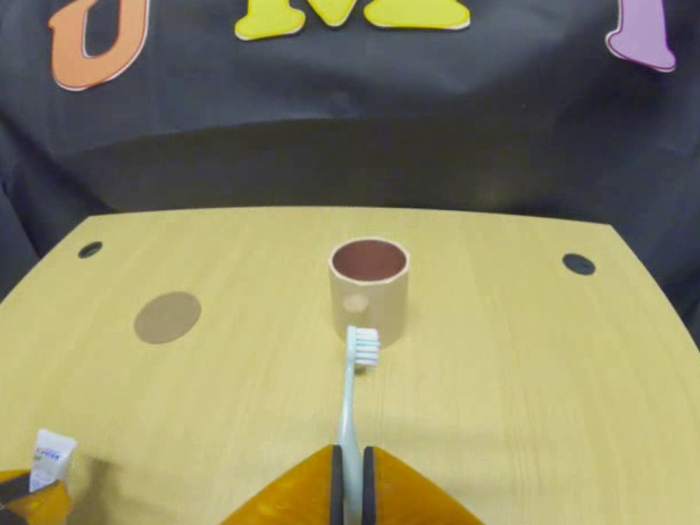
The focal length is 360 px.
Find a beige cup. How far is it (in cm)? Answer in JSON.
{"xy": [371, 259], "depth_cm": 37.1}
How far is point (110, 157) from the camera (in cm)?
56.9
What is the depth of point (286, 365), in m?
0.35
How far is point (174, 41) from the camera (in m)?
0.41
